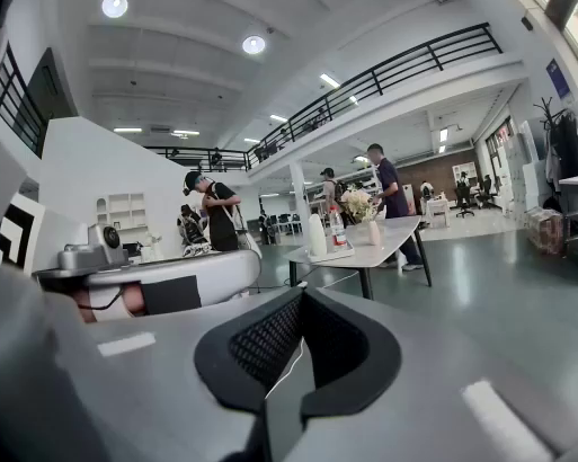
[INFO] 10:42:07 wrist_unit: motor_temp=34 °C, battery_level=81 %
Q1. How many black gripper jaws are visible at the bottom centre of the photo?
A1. Two

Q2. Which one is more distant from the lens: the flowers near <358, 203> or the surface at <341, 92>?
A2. The surface at <341, 92>

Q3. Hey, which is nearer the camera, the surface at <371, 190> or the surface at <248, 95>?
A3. The surface at <371, 190>

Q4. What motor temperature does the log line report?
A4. The log line reports a motor temperature of 34 °C.

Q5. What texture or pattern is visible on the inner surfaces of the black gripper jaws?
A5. A fine mesh-like grid

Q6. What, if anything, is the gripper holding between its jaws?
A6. Nothing

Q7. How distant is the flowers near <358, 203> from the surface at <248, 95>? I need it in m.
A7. 6.68 m

